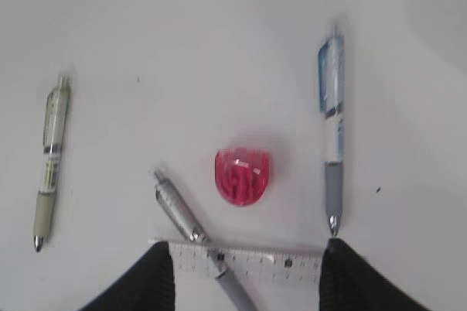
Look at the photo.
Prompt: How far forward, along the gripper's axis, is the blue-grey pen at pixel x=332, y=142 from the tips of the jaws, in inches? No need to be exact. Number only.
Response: 5

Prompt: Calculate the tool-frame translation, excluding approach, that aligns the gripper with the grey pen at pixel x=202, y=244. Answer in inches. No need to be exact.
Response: left 1, down 4

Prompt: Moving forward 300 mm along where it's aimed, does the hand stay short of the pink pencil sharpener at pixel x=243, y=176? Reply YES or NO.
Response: NO

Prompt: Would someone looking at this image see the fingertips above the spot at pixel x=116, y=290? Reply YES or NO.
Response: YES

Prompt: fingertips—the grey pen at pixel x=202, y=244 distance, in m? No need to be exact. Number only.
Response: 0.17

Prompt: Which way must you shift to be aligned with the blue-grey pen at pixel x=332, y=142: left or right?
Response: right

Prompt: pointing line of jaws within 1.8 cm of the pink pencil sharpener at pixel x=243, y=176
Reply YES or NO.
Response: NO

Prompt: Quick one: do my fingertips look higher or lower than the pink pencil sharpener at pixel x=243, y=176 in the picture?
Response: lower

